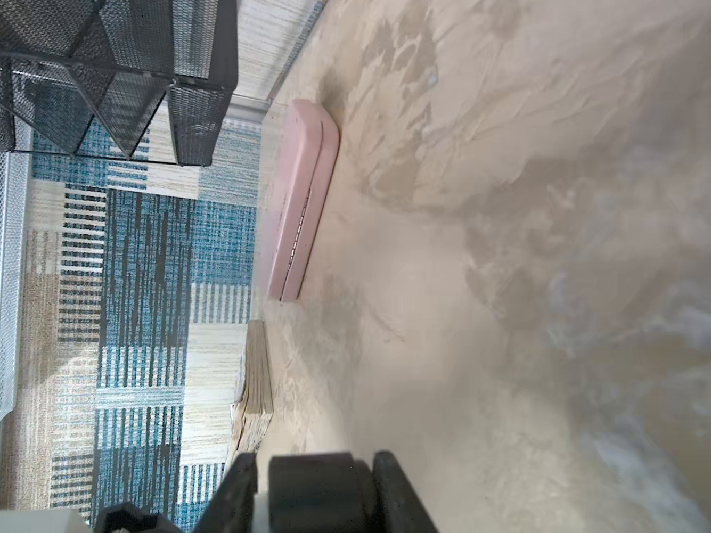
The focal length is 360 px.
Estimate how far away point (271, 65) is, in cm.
50.3
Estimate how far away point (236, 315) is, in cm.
68.7
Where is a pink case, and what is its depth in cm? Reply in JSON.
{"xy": [308, 155], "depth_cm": 25.8}
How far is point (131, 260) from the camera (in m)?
0.623
